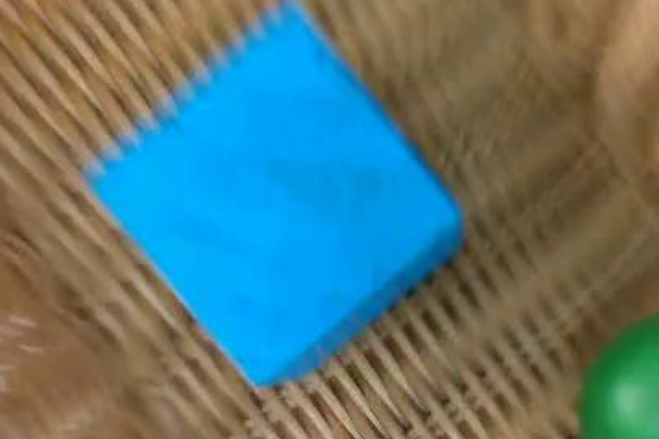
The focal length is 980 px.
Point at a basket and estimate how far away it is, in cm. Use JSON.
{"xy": [578, 26], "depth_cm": 22.4}
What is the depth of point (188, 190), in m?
0.182
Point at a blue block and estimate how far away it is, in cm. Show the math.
Position in the image: (279, 201)
Opposite edges: (174, 289), (384, 116)
Apparent size = sqrt((384 - 174)^2 + (289 - 116)^2) = 272 px
True size ≈ 5.0 cm
Distance from the camera = focal length * true size / apparent size = 980 * 5.0 / 272 = 18.0 cm
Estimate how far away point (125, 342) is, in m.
0.233
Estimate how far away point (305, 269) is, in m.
0.182
